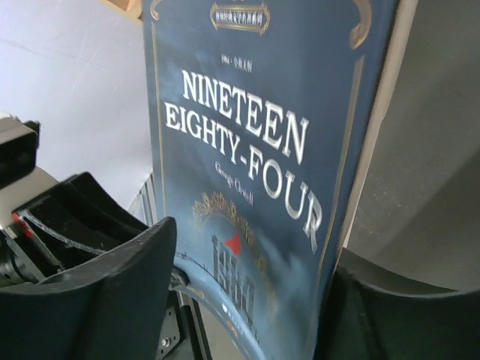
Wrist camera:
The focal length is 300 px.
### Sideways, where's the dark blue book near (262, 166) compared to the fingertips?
Right by 12 mm

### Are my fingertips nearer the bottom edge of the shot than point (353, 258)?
No

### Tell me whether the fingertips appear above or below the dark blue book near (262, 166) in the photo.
Below

